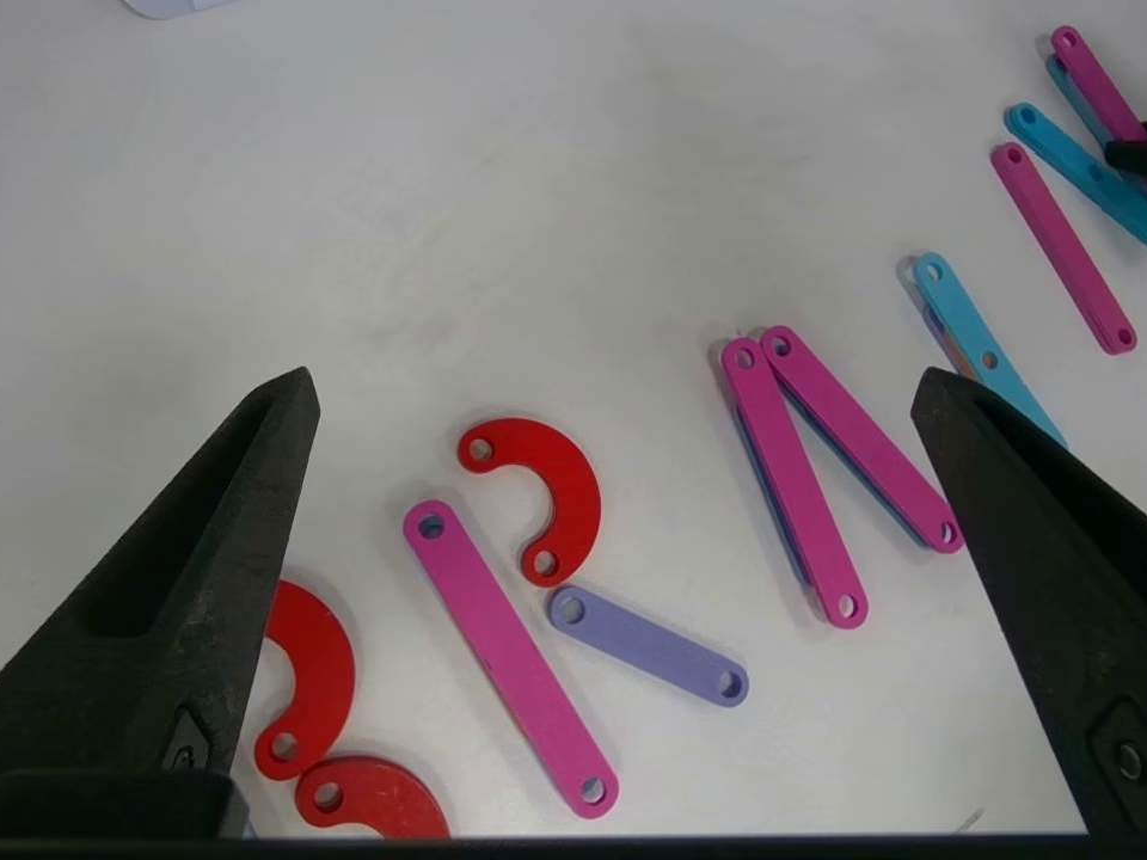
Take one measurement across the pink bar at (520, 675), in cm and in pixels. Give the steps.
Physical span ≈ 13.0 cm
Edges: (417, 506), (604, 813)
Apparent span = sqrt((604 - 417)^2 + (813 - 506)^2) = 359 px
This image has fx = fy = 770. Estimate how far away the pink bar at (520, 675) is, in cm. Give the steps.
Distance = focal length * physical span / apparent span = 770 * 13.0 / 359 = 27.9 cm
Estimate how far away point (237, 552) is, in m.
0.09
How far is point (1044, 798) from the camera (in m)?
0.33
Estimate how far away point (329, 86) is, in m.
0.33
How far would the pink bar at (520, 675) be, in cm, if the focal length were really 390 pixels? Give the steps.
Distance = focal length * physical span / apparent span = 390 * 13.0 / 359 = 14.1 cm
